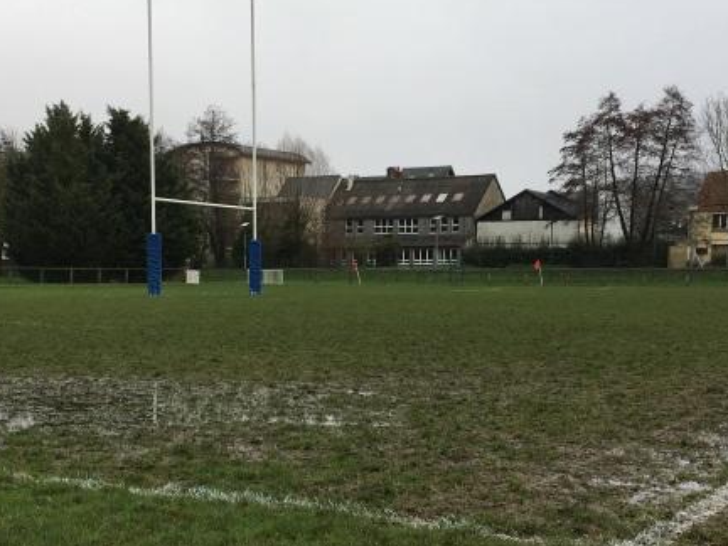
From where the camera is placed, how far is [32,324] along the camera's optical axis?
19.8m

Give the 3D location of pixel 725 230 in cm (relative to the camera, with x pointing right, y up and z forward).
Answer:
(2867, 343, 7535)

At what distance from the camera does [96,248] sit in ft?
178

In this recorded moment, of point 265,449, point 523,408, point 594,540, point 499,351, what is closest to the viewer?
point 594,540

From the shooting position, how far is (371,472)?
6.26 metres

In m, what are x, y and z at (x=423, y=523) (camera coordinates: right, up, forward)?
(0.32, -1.35, 5.00)

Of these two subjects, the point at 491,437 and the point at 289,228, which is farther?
the point at 289,228

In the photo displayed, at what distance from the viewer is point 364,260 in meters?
70.5

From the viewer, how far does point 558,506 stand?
17.9 ft

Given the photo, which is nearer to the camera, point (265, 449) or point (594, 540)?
point (594, 540)

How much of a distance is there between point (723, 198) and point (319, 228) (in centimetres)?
2950

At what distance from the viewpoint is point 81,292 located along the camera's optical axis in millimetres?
38825

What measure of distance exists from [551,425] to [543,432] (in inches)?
13.3

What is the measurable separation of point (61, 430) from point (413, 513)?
3839mm

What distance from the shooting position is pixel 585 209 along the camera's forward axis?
61.6m

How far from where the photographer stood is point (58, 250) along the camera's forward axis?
178 ft

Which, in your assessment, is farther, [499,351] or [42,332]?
[42,332]

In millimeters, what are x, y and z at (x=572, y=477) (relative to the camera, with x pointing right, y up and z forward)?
(1367, -1351, 6198)

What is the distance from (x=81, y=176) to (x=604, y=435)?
5141 centimetres

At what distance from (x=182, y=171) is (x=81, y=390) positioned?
51032 mm

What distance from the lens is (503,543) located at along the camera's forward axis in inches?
184

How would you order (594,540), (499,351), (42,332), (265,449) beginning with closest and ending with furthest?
(594,540)
(265,449)
(499,351)
(42,332)

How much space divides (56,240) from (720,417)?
165ft
